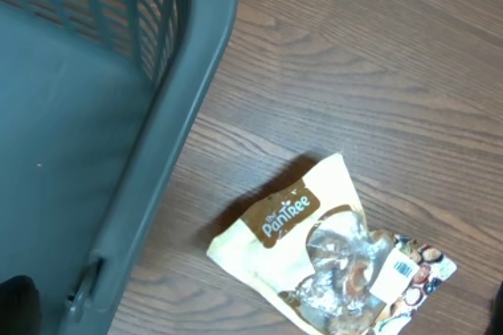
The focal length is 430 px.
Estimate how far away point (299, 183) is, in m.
0.420
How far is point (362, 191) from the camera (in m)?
0.456
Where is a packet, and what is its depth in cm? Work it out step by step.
Pixel: (344, 276)
Opposite edges: (266, 198), (407, 322)
Span in pixels = sqrt((407 - 266)^2 + (322 - 198)^2) = 188 px
Real span ≈ 19.6 cm
Distance = focal length * real span / span in pixels = 430 * 19.6 / 188 = 44.8 cm
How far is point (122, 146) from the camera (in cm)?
40.8
